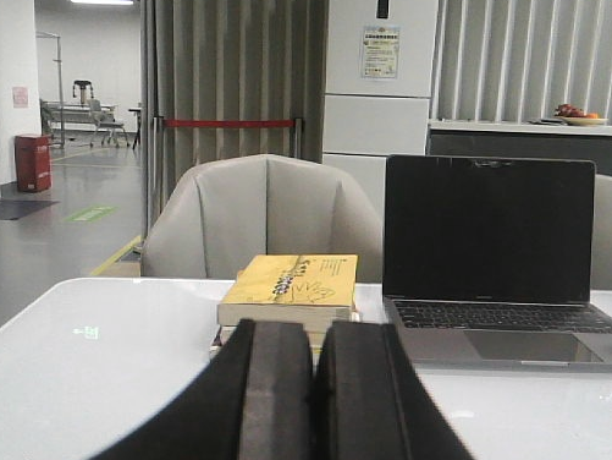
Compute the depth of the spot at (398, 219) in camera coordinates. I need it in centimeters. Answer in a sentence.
In this image, the depth of the spot at (398, 219) is roughly 84.5 cm.
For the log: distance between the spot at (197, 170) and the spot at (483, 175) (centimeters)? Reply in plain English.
Straight-line distance, the spot at (197, 170) to the spot at (483, 175): 60.0 cm.
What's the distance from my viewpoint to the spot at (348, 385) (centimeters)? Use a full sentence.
The distance between the camera and the spot at (348, 385) comes out to 9.2 cm.
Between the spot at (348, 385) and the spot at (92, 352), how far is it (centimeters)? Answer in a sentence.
Going straight from the spot at (92, 352) to the spot at (348, 385) covers 63.8 cm.
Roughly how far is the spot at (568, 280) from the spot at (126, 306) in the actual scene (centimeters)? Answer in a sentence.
In the real scene, the spot at (568, 280) and the spot at (126, 306) are separated by 62.1 cm, point to point.
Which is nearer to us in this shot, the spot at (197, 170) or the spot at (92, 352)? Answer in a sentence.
Between the spot at (92, 352) and the spot at (197, 170), the nearer to the camera turns out to be the spot at (92, 352).
